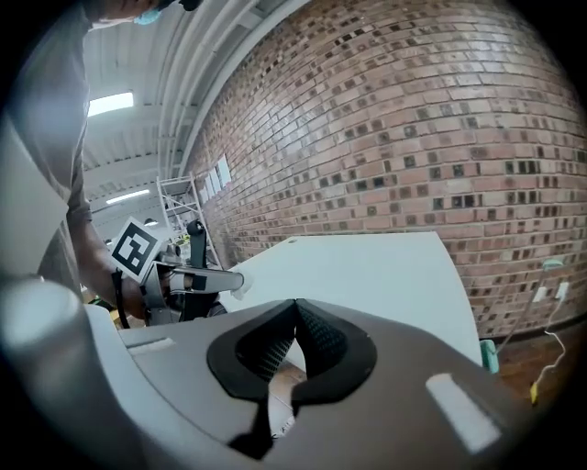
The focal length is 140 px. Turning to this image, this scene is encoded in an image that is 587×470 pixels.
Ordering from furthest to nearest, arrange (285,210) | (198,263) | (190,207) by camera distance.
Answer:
(190,207), (198,263), (285,210)

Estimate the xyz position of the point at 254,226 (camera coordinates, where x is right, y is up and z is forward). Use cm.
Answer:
(-36.8, 5.3, 122.0)

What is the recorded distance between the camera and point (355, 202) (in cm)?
61.9

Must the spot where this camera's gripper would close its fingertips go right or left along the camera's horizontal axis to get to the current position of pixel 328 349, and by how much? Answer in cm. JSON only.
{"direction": "right", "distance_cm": 2.7}

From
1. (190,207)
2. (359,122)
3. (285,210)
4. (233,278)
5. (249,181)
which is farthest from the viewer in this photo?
(190,207)

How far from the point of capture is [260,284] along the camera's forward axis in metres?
0.437

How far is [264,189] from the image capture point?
984 mm

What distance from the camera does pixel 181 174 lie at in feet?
9.244

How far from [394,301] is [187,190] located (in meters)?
3.554

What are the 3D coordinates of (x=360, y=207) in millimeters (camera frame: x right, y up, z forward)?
(309, 114, 611)

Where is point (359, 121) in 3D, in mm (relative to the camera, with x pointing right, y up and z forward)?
(279, 483, 478)

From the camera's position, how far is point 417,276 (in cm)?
25.2

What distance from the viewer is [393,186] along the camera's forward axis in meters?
0.492

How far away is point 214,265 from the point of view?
2.519 m

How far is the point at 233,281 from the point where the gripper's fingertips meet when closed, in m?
0.125

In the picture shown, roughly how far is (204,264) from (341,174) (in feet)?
4.825

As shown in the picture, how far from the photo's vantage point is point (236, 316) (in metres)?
0.075

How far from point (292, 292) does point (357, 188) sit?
524 millimetres

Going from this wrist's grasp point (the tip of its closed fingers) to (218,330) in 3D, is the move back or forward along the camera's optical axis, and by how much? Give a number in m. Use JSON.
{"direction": "back", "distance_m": 0.049}

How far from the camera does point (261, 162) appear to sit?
921 mm

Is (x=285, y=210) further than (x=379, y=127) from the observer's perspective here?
Yes

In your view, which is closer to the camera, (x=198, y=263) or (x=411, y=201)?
(x=411, y=201)

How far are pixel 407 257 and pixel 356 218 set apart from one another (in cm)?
33.5

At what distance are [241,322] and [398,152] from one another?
68.2 centimetres

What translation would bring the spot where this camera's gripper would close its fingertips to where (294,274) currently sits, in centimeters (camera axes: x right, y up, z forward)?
(0.6, -8.8, 33.9)

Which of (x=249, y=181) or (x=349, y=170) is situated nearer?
(x=349, y=170)

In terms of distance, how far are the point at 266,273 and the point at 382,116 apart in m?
0.791
